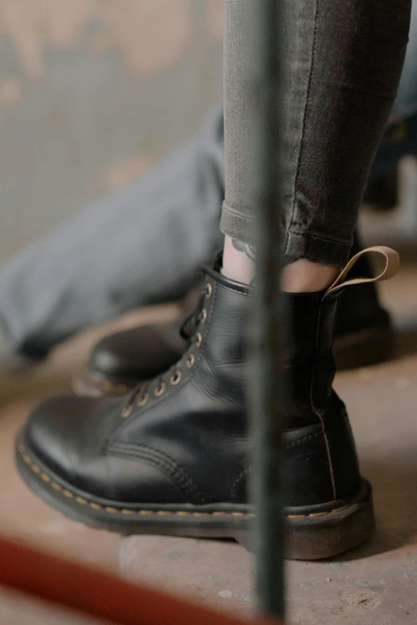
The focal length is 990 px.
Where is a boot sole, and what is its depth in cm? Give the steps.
Pixel: (208, 519)
Edge pixels: (25, 483), (371, 533)
Apparent span = sqrt((371 - 25)^2 + (533 - 483)^2) = 350 px
Physical span ≈ 27.8 cm
Distance from the camera = focal length * physical span / apparent span = 990 * 27.8 / 350 = 78.6 cm
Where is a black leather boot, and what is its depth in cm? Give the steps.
Pixel: (206, 441)
Edge pixels: (19, 462), (347, 421)
Apparent span = sqrt((347 - 19)^2 + (462 - 421)^2) = 331 px
Physical span ≈ 26.2 cm
Distance from the camera = focal length * physical span / apparent span = 990 * 26.2 / 331 = 78.4 cm
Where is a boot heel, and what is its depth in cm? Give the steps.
Pixel: (326, 529)
Edge pixels: (249, 550), (372, 515)
Apparent span = sqrt((372 - 249)^2 + (550 - 515)^2) = 128 px
Physical span ≈ 9.8 cm
Distance from the camera = focal length * physical span / apparent span = 990 * 9.8 / 128 = 75.8 cm
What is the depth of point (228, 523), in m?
0.783
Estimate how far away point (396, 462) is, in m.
0.880
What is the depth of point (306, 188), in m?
0.708
